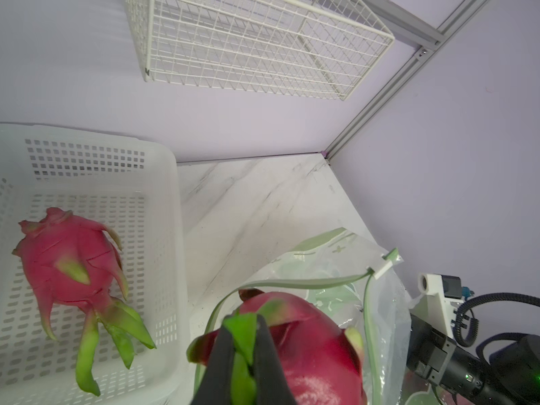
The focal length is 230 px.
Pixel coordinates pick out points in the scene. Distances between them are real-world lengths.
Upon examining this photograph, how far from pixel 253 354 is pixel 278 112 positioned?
561 millimetres

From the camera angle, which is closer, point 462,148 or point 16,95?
point 16,95

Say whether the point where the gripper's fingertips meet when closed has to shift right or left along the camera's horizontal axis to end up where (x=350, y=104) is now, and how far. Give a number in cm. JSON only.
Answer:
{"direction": "right", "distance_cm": 24.0}

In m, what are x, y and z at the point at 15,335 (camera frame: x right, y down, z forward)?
(-0.335, 0.165, 0.265)

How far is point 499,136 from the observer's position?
560 millimetres

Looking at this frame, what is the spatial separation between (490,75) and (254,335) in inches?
29.29

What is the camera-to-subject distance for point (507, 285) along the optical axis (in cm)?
59.5

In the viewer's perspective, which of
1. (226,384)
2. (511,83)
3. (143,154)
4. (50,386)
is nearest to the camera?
(226,384)

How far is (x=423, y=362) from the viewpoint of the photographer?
35.1 centimetres

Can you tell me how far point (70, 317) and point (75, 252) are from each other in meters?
0.116

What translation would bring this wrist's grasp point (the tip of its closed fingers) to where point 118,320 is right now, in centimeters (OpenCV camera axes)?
(-18.3, 9.1, 17.7)

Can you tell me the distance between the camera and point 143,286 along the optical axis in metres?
0.363

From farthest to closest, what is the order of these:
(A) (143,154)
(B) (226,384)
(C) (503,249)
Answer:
(C) (503,249) → (A) (143,154) → (B) (226,384)

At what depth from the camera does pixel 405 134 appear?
0.693m

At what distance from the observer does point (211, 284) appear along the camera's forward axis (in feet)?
1.405

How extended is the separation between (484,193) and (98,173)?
2.742 feet

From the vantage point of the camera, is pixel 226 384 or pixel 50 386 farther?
pixel 50 386

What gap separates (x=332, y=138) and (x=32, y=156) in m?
0.781

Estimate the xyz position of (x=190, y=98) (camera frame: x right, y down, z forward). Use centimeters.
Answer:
(-15.3, -18.4, 41.4)

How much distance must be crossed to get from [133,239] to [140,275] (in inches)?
2.49

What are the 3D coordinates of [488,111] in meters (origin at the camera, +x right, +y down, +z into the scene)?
(0.485, -0.193, 0.565)

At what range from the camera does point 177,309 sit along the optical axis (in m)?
0.292

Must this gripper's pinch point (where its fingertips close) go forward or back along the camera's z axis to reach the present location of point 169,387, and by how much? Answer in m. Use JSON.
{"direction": "forward", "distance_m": 0.154}

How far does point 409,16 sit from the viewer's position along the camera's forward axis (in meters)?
0.479

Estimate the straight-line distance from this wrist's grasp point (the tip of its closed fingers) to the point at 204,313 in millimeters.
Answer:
350

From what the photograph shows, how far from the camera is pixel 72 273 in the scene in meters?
0.246

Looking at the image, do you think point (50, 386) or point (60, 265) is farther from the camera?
point (50, 386)
